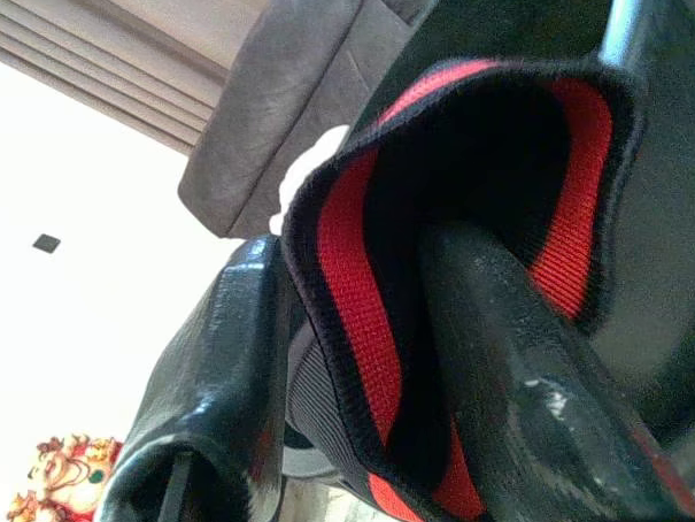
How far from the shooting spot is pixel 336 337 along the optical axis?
7.9 cm

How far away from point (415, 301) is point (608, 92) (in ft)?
0.153

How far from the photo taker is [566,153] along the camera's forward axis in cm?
8.1

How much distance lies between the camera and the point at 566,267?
83 mm

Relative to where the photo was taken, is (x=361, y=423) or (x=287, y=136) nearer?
(x=361, y=423)

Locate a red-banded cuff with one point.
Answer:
[358, 274]

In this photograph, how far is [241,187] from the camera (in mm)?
1032

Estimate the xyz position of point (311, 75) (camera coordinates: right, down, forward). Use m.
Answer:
(-0.068, -0.354, 0.882)

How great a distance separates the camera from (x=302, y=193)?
0.073 meters

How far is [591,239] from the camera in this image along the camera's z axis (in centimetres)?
8.0

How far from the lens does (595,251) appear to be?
3.12 inches

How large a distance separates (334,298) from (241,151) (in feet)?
3.178

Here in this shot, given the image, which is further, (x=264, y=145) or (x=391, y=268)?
(x=264, y=145)

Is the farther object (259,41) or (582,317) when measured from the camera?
(259,41)

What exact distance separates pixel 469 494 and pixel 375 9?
2.898ft

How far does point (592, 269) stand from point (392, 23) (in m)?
0.836

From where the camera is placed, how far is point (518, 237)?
0.091 m

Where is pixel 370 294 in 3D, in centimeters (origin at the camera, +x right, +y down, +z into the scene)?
(0.4, 0.6, 8.3)
